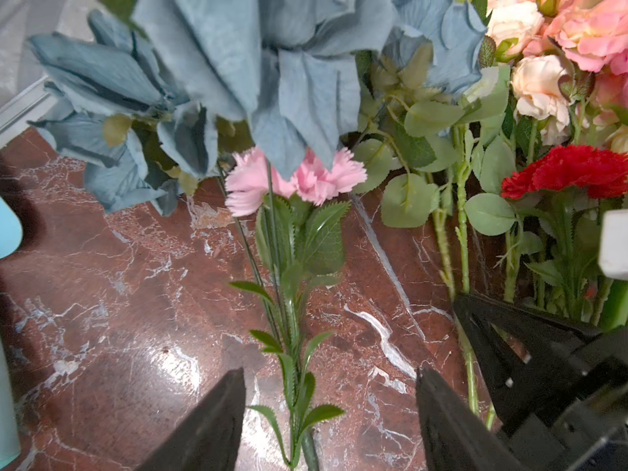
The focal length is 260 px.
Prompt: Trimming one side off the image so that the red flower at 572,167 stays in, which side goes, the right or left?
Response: Left.

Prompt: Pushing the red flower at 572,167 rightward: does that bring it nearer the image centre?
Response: No.

